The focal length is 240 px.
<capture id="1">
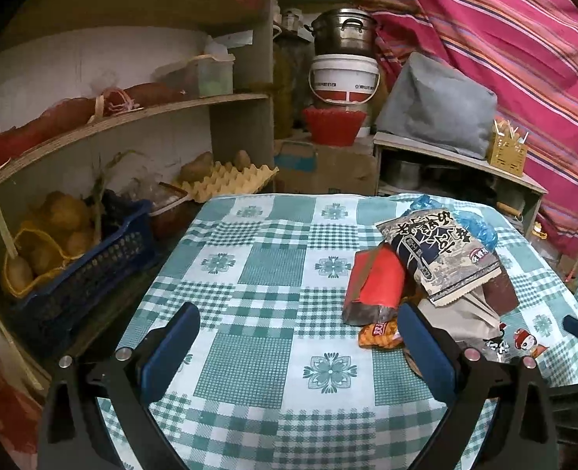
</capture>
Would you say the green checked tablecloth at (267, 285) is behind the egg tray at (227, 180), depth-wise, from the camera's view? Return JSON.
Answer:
{"estimate": false}
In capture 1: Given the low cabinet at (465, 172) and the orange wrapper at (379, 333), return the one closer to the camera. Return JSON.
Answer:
{"estimate": "orange wrapper"}
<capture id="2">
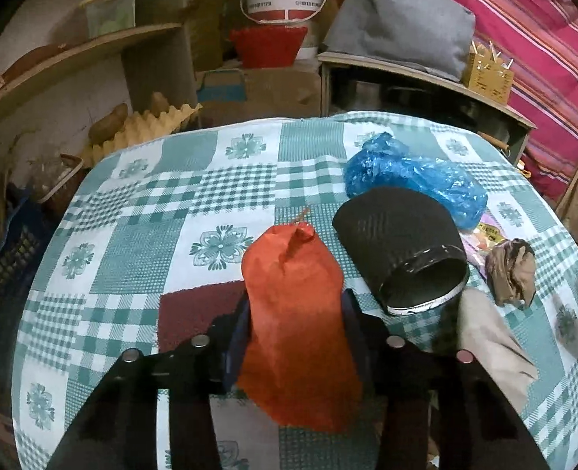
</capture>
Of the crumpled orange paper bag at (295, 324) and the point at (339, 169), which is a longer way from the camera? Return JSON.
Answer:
{"estimate": "point at (339, 169)"}
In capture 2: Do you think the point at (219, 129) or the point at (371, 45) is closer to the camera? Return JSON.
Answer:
{"estimate": "point at (219, 129)"}
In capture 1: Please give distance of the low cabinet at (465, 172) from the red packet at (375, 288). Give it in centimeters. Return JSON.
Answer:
{"estimate_cm": 103.6}
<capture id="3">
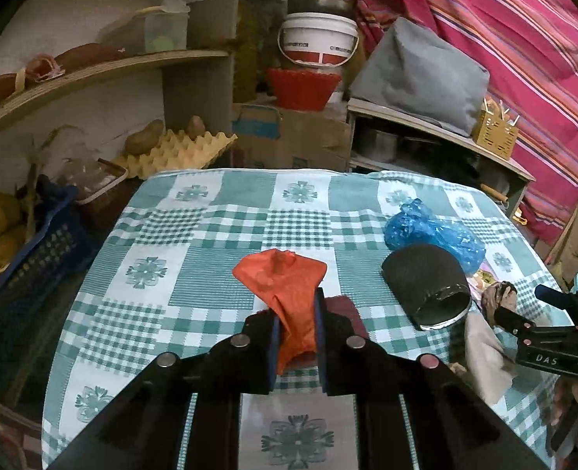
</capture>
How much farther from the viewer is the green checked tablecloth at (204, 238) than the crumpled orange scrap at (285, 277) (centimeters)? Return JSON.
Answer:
{"estimate_cm": 13.8}
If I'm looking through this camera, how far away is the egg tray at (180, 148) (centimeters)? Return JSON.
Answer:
{"estimate_cm": 57.4}
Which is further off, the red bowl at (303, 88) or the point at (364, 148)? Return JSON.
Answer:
{"estimate": "point at (364, 148)"}
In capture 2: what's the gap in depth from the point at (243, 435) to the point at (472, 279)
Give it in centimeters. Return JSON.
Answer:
{"estimate_cm": 5.6}
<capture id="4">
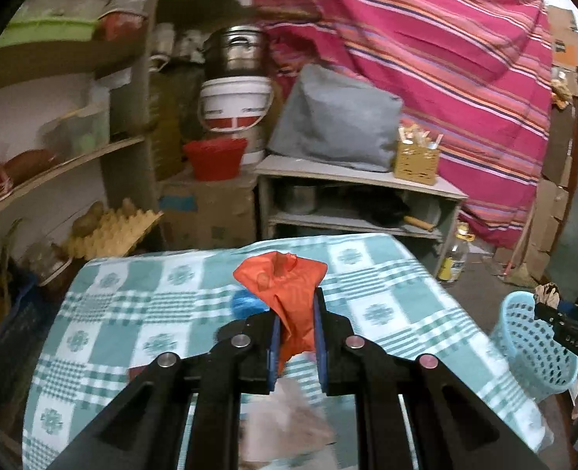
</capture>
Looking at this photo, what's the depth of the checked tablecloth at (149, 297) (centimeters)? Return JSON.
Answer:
{"estimate_cm": 34.3}
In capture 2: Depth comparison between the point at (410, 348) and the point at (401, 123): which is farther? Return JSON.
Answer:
{"estimate": "point at (401, 123)"}
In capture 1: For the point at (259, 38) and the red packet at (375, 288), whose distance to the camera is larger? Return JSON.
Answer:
{"estimate": "point at (259, 38)"}
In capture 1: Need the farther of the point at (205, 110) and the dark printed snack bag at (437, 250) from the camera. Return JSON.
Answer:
{"estimate": "point at (205, 110)"}
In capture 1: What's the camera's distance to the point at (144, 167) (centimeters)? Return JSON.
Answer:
{"estimate_cm": 56.0}
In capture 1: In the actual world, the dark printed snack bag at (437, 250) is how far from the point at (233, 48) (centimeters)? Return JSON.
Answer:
{"estimate_cm": 83.7}
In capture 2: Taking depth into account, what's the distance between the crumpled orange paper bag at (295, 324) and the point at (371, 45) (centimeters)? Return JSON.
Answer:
{"estimate_cm": 86.8}
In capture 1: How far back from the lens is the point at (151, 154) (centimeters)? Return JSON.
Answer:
{"estimate_cm": 60.1}
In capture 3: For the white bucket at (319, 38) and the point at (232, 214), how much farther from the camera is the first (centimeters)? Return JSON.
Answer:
{"estimate_cm": 34.3}
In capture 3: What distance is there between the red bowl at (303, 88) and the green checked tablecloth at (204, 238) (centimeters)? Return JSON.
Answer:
{"estimate_cm": 57.6}
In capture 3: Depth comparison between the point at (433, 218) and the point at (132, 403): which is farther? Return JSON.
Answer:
{"estimate": "point at (433, 218)"}
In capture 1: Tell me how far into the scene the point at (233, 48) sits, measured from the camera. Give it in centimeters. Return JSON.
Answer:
{"estimate_cm": 62.0}
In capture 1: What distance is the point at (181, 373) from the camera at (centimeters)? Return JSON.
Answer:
{"estimate_cm": 18.5}
